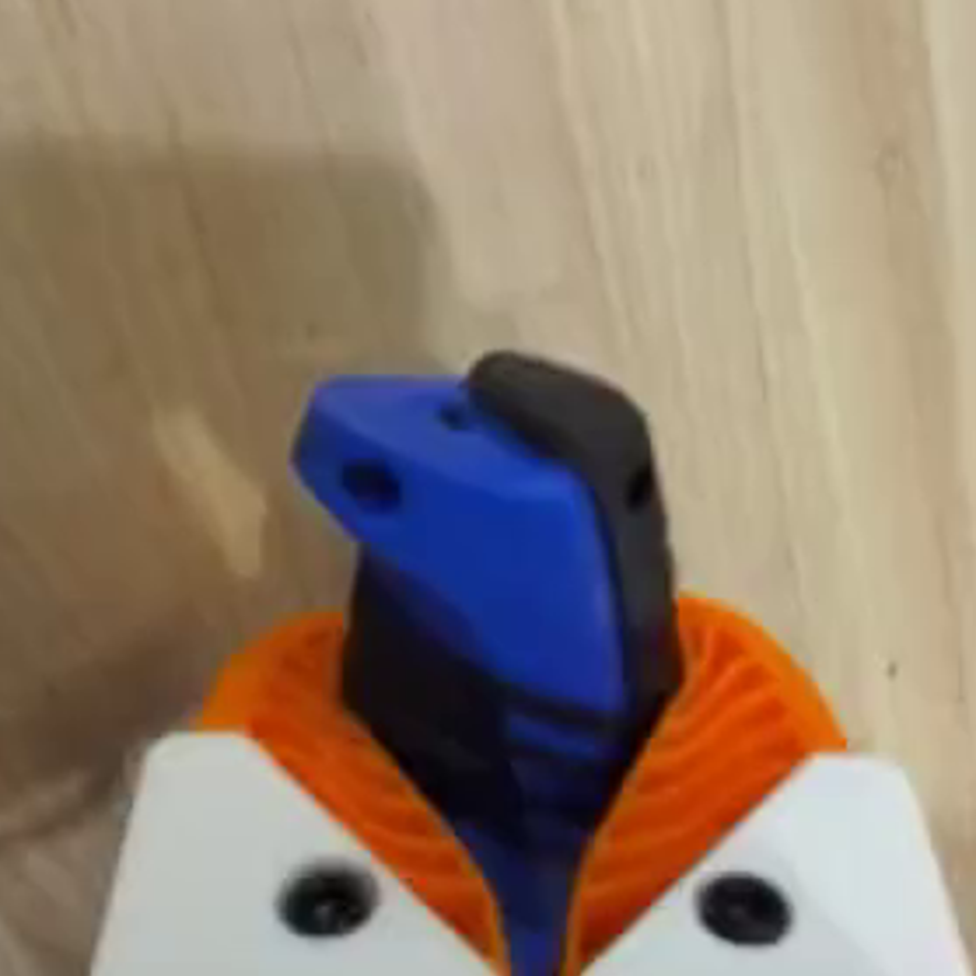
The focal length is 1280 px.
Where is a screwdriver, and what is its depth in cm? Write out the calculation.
Location: (481, 529)
Edge pixels: (363, 723), (682, 657)
Size in the image = √((682 - 363)² + (723 - 657)²) = 326 px
Actual size ≈ 4.3 cm
Depth = focal length · actual size / size in the image = 1280 · 4.3 / 326 = 16.9 cm
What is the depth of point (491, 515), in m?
0.154
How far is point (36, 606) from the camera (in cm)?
19.5
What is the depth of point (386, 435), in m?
0.157
